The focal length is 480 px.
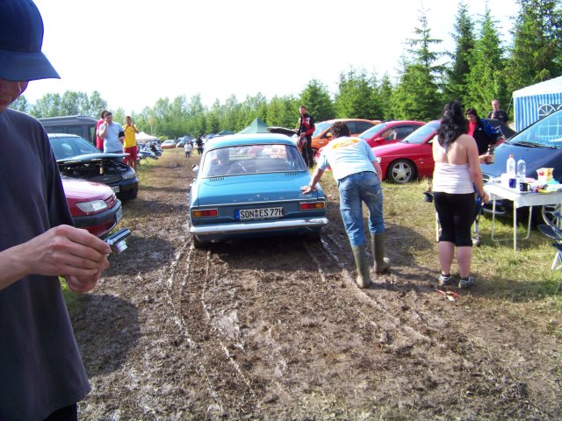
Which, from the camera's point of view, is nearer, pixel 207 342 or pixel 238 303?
pixel 207 342

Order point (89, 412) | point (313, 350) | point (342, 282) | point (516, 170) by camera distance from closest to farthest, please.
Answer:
point (89, 412)
point (313, 350)
point (342, 282)
point (516, 170)

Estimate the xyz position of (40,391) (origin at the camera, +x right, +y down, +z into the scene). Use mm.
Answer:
(-722, 545, 1434)

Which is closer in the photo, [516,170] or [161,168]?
[516,170]

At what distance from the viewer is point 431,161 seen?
11562mm

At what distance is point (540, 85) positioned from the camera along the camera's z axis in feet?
52.1

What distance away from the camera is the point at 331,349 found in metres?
3.68

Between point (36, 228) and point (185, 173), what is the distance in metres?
18.7

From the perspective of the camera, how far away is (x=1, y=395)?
52.4 inches

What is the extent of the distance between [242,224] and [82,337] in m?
2.49

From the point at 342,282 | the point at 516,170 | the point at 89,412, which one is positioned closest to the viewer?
the point at 89,412

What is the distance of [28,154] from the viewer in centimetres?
146

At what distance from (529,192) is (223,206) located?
3.74 metres

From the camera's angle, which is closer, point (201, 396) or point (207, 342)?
point (201, 396)

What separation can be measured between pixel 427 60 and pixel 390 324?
3030 centimetres

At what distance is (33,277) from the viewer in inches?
55.4

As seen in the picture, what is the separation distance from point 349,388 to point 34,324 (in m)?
2.26

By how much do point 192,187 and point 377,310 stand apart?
11.1ft

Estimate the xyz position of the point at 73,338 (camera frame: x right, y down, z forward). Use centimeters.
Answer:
(-69, 42, 159)

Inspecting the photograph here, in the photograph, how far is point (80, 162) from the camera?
9195 mm

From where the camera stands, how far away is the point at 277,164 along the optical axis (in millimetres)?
7004

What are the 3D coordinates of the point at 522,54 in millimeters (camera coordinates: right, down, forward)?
(12526, -8070, 24688)

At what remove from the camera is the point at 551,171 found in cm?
607
